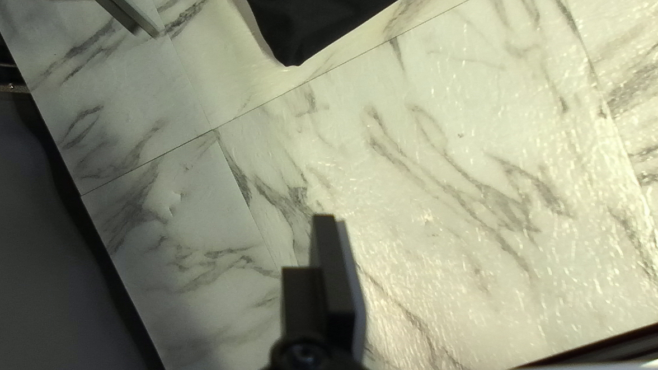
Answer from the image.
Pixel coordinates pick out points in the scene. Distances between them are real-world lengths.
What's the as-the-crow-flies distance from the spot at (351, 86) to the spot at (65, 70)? 0.273 m.
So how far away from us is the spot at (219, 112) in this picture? 0.564 m.
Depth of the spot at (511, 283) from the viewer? 0.545 m.
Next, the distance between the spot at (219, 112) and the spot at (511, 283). 0.299 m.
